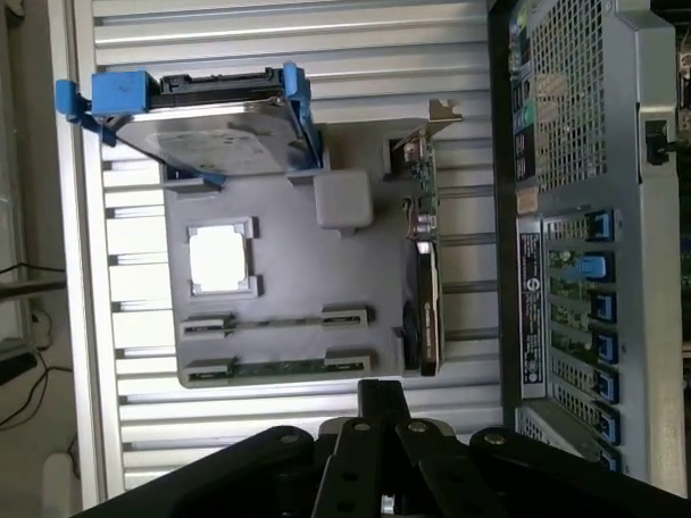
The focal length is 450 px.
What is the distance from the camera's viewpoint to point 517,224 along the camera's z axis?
35.0cm

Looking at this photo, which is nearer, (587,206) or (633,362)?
(633,362)

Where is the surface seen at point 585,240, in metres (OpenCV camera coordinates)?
(0.130, -0.010, 0.241)

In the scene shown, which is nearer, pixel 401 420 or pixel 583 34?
pixel 401 420

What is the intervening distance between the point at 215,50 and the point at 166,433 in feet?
1.071

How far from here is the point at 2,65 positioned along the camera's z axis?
1141mm

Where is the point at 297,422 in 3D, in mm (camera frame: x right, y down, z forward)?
(-41, 137, 376)

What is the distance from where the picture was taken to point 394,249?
1.187 ft

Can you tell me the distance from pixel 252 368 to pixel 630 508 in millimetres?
317

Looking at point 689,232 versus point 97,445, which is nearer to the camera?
point 689,232

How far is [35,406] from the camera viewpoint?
1272 mm

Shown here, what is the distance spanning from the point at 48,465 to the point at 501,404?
4.621 ft

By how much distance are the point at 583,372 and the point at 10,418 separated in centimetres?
154.1

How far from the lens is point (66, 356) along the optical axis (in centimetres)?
126.3

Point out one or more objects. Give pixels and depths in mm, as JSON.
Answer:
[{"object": "ram", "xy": [281, 370], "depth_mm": 351}, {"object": "small square silver processor chip", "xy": [223, 259], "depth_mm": 352}, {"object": "blue plastic caddy", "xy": [211, 122], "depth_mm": 229}, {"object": "flat grey plastic parts tray", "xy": [291, 255], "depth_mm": 364}, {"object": "green expansion card", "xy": [423, 266], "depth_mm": 289}]

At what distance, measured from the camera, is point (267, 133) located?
0.255 metres

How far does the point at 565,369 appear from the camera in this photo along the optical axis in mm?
319

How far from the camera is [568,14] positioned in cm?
25.4
